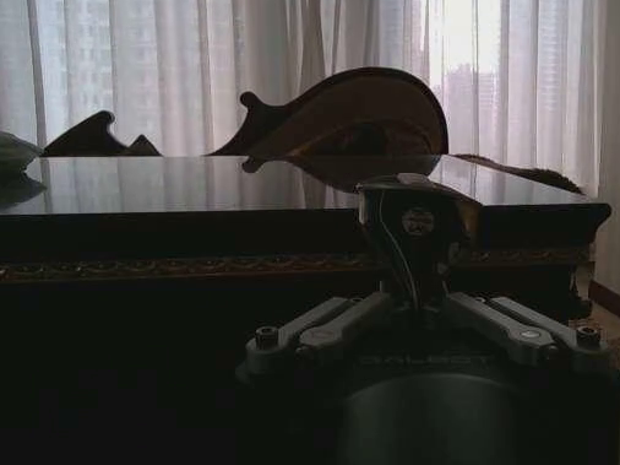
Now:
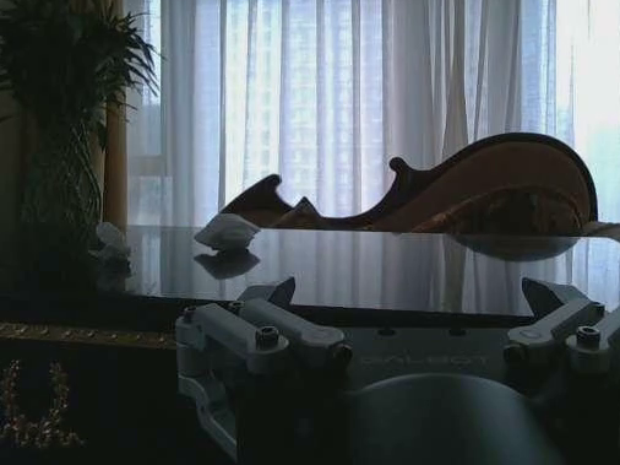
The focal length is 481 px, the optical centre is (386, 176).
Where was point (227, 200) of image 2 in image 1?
[47, 143]
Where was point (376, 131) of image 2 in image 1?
[228, 67]
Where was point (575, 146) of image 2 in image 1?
[429, 83]
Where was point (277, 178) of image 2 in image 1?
[109, 116]
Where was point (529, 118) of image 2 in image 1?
[387, 56]
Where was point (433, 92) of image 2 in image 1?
[288, 26]
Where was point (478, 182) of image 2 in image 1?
[334, 117]
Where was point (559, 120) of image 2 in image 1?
[415, 59]
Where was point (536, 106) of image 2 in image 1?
[393, 43]
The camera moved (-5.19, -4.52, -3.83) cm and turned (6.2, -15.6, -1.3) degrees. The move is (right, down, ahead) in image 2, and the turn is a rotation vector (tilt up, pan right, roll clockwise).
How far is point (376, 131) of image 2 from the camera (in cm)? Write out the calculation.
Same point in image 1: (228, 67)
Lens distortion: small
Corrected for the turn = (228, 67) rotated by (-6.2, 15.6, 1.3) degrees = (368, 123)
Parallax in x = 368 - 376 = -8 px, too small to triangulate
Estimated depth: about 263.5 cm
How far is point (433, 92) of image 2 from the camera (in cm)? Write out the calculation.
Same point in image 1: (288, 26)
Lens distortion: small
Corrected for the turn = (288, 26) rotated by (-6.2, 15.6, 1.3) degrees = (424, 83)
Parallax in x = 424 - 433 = -9 px, too small to triangulate
Estimated depth: about 259.6 cm
